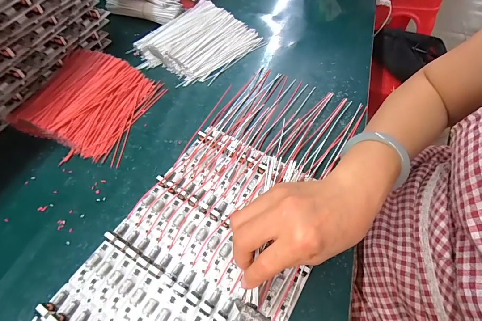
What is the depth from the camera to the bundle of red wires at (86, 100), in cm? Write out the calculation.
Edges: (127, 62), (62, 162)
Physical size parallel to the image plane ~ 16.5 cm
Size in the image = sqrt((127 - 62)**2 + (162 - 62)**2) = 119 px
Focal length ~ 270 px
Depth = focal length * physical size / size in the image = 270 * 16.5 / 119 = 37.4 cm
